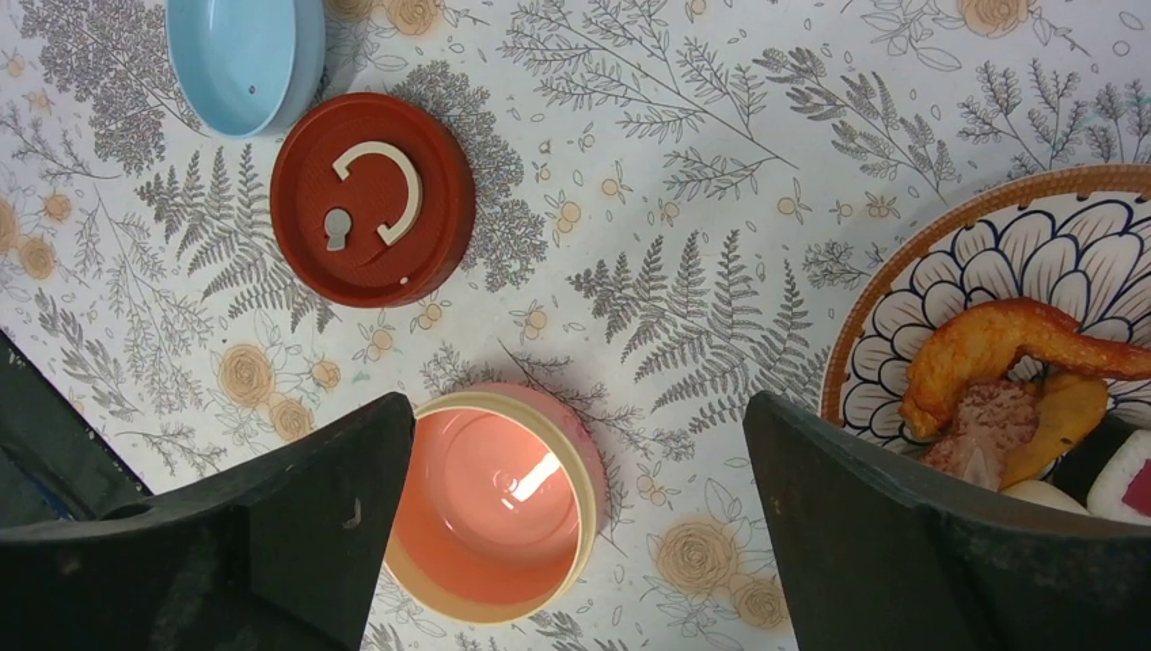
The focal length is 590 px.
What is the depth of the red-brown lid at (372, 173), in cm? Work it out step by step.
True size ≈ 11.2 cm
Edges: (372, 94), (372, 307)
Size in the image = 307 − 94 = 213 px
Distance from the camera = focal length × true size / size in the image = 590 × 11.2 / 213 = 31.0 cm
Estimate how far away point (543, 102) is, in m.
0.306
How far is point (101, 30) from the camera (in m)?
0.360
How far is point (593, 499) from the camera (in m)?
0.277
